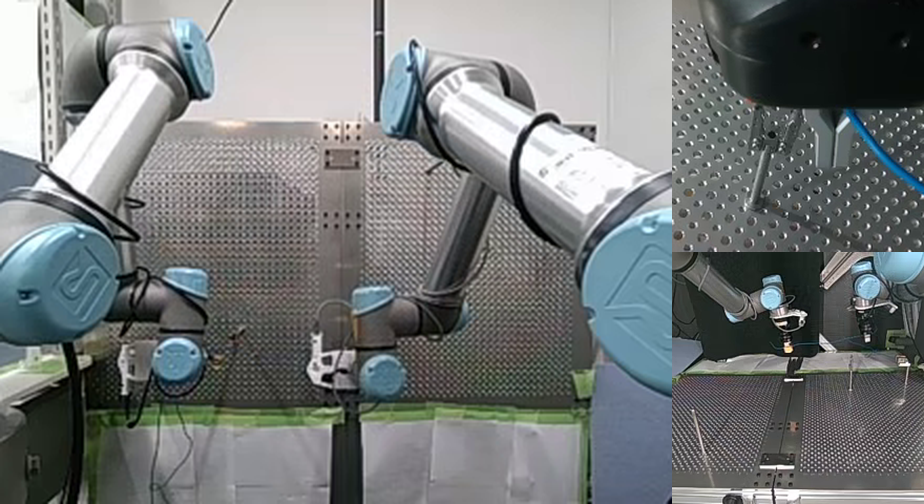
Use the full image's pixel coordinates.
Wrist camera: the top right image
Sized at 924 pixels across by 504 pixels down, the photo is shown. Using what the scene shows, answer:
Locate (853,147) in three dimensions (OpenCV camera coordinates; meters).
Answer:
(0.060, 0.023, 0.430)

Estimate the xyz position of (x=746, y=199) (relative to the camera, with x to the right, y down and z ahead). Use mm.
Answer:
(-48, 69, 373)

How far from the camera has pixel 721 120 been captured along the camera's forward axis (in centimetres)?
41.5

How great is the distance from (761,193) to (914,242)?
15.5 cm

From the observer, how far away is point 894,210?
0.397 metres

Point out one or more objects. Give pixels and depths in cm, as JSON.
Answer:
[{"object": "upright post", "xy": [761, 170], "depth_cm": 31.3}]

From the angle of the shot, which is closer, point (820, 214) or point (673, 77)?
point (820, 214)

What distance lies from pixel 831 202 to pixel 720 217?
0.349 ft

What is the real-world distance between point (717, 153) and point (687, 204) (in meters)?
0.059

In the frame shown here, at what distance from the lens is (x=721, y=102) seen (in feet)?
1.402

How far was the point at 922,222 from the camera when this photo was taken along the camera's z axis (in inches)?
15.57

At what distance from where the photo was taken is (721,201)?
369mm

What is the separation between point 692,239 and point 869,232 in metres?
0.163

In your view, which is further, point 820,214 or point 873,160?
point 873,160

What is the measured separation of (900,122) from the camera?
0.459 m

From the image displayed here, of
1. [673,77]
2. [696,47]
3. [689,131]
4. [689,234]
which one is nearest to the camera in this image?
[689,234]

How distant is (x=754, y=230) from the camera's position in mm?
360

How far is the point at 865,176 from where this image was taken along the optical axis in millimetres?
412
